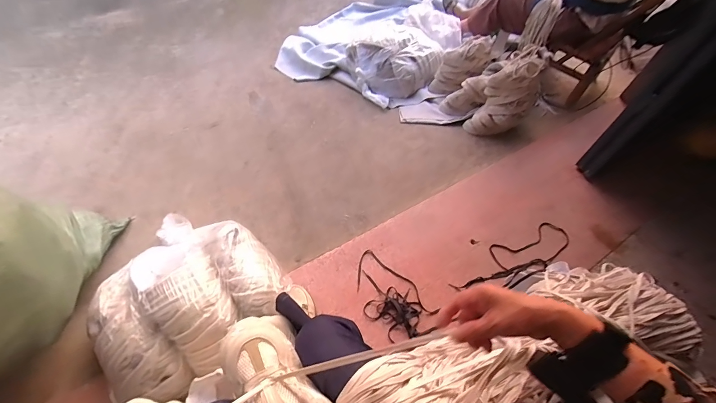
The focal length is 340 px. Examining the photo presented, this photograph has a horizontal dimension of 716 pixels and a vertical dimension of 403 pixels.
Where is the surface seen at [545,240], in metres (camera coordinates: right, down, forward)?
(0.663, 0.140, 1.199)

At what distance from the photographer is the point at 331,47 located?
1764 mm

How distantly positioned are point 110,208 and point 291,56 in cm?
109.7

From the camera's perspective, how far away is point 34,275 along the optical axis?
1.997 feet

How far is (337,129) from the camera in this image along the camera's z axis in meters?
1.459

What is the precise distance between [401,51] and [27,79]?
1.718 metres

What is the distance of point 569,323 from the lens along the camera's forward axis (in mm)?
356

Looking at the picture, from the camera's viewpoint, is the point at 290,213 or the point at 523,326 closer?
the point at 523,326

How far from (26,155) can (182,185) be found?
0.616 meters

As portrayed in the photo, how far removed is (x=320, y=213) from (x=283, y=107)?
0.628 meters

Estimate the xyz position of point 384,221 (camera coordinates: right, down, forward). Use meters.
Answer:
(0.091, 0.069, 1.165)

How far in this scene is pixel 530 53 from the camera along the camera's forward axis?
1.365 meters

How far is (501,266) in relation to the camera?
1.101 metres

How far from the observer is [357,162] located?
4.331ft

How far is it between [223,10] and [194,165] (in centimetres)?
131.6

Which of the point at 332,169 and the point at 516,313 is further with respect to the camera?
the point at 332,169

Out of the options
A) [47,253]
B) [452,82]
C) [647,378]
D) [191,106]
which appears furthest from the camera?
[452,82]

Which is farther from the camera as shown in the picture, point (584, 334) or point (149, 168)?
point (149, 168)

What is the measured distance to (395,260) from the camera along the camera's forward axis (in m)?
1.062

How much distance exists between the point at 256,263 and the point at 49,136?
3.680ft

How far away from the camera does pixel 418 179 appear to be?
4.356 ft

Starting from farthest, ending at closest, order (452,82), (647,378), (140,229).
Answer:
(452,82)
(140,229)
(647,378)

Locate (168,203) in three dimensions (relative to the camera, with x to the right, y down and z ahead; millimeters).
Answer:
(-652, 5, 1162)
